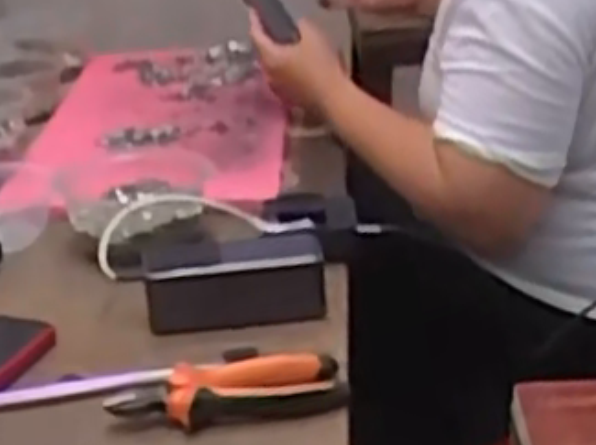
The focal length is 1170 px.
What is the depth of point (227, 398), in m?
0.737
